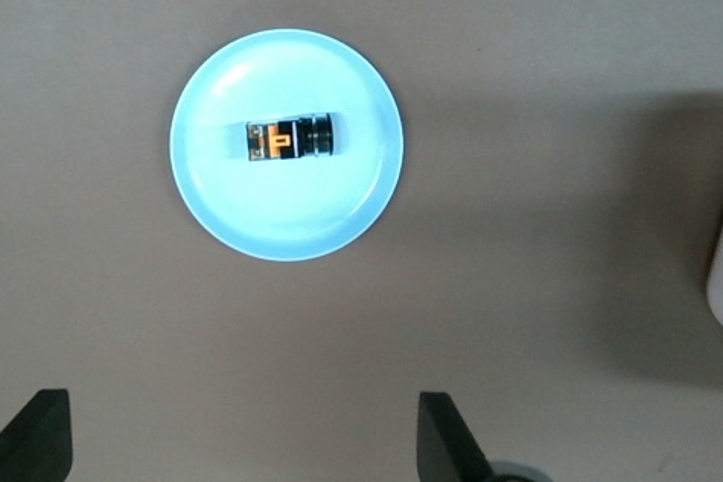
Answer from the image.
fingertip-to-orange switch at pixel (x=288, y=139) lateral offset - 15 mm right
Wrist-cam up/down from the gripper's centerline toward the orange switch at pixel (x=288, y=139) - up
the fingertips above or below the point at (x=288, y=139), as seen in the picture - below
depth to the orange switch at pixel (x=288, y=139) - 449 mm
